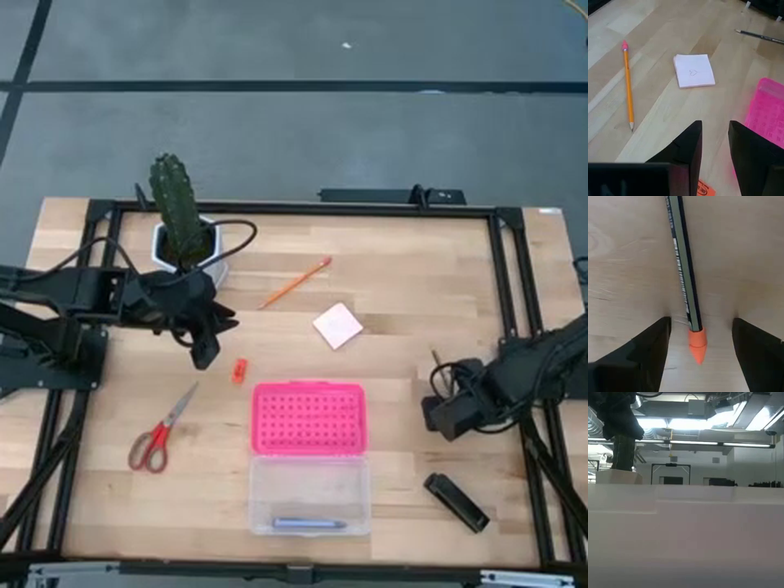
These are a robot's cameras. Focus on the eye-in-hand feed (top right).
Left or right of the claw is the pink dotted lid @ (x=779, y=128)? right
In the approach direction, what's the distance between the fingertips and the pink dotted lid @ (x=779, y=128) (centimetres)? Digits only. 21.5
